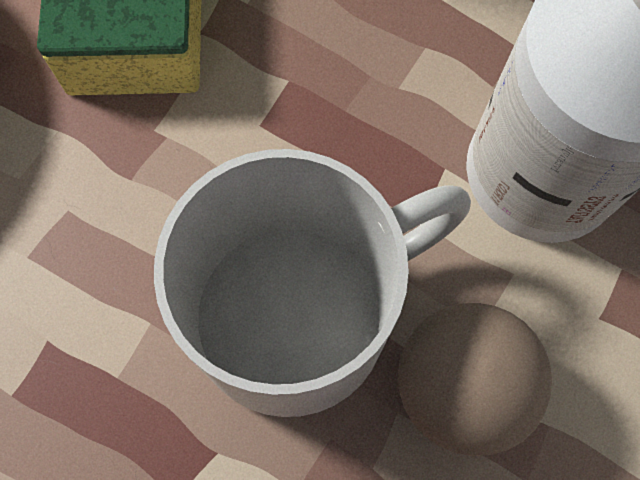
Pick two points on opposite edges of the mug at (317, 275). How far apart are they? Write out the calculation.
True size ≈ 8.1 cm
Opposite edges: (184, 193), (394, 323)
Size in pixels = √((394 - 184)² + (323 - 193)²) = 247 px
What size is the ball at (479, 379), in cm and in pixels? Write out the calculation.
True size ≈ 5.4 cm
Opposite edges: (398, 379), (551, 379)
Size in pixels = 551 - 398 = 153 px
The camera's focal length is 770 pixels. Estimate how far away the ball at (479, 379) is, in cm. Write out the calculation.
Distance = focal length × true size / size in pixels = 770 × 5.4 / 153 = 27.2 cm
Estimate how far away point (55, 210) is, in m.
0.341
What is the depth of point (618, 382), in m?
0.320
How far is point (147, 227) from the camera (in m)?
0.338
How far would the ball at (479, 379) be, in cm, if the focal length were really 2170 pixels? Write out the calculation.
Distance = focal length × true size / size in pixels = 2170 × 5.4 / 153 = 76.6 cm
